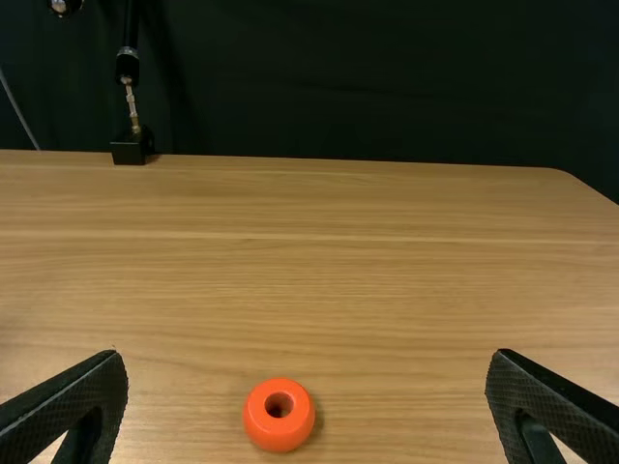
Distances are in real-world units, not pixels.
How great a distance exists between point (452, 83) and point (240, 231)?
0.457 m

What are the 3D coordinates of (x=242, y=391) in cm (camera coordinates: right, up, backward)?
(-4.1, -10.7, -25.4)

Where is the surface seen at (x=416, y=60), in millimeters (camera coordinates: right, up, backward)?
(185, 284, -611)

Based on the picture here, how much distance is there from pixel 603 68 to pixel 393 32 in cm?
35.3

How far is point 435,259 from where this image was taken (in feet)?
1.291

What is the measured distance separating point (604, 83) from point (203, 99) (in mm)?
677

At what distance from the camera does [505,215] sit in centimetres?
48.3

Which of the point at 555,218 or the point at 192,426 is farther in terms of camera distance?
the point at 555,218

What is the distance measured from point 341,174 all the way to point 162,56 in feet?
1.181

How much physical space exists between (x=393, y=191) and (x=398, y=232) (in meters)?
0.106

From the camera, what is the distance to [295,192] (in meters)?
0.507

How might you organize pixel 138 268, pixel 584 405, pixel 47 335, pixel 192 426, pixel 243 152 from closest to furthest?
1. pixel 584 405
2. pixel 192 426
3. pixel 47 335
4. pixel 138 268
5. pixel 243 152

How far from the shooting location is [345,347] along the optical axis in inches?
11.40

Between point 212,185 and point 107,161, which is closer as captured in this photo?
point 212,185

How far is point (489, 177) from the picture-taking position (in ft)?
1.915

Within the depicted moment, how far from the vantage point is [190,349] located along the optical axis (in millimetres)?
281

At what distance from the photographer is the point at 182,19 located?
1.933 ft

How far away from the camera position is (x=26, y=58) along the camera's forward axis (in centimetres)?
60.5

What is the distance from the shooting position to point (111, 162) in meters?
0.564

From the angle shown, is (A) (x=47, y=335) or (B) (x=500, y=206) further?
(B) (x=500, y=206)

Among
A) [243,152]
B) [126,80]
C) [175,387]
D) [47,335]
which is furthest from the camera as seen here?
[243,152]

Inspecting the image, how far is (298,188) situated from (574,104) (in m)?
0.516

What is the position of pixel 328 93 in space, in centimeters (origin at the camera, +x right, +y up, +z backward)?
(4.3, 24.1, -64.1)
